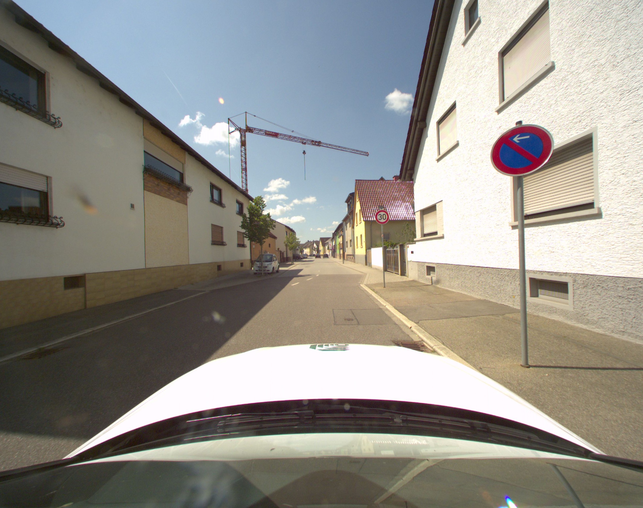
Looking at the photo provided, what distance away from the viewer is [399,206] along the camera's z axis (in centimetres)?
2734

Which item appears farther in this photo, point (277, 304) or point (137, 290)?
point (137, 290)

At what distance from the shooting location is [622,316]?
141 inches

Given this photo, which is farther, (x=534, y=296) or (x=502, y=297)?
(x=502, y=297)

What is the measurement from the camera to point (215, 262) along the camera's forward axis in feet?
52.8

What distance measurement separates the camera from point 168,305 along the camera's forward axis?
806cm

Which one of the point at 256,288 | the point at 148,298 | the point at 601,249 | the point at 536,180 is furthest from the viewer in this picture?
the point at 256,288

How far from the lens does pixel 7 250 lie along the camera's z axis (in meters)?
5.40

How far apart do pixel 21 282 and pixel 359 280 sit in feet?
38.0

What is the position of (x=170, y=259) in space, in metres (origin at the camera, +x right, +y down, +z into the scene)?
(-7.28, 0.31, 11.29)

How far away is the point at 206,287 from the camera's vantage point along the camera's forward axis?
11.9 meters

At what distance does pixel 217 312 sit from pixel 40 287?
428cm

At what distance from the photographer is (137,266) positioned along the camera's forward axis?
30.3 ft

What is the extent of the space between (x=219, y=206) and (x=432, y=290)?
48.7 feet

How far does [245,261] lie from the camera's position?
73.9 feet

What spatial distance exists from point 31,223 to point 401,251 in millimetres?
13899

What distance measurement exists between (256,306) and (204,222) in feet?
33.2

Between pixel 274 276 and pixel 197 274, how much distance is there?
190 inches

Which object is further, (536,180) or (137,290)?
(137,290)

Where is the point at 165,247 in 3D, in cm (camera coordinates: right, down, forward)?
(-728, -21, 1093)

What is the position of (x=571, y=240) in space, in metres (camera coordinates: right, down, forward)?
(4.35, -0.21, 4.26)

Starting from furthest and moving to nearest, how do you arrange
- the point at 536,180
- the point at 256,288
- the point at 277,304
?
the point at 256,288, the point at 277,304, the point at 536,180

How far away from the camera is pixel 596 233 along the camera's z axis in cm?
388
